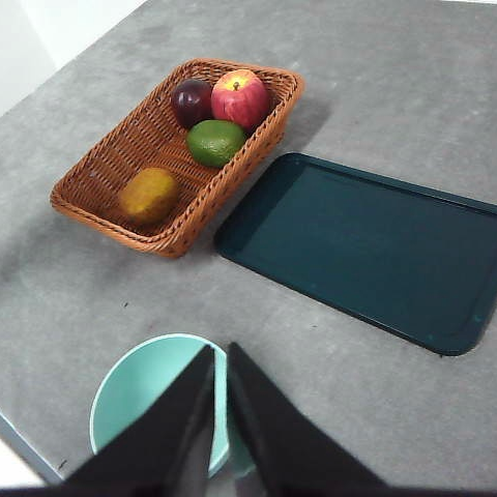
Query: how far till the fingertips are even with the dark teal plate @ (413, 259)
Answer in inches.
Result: Around 11.6 inches to go.
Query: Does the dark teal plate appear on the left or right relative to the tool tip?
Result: Easy: right.
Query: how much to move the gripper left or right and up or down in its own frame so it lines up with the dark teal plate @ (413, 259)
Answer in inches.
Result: Go 7.1 inches right and 3.7 inches down.
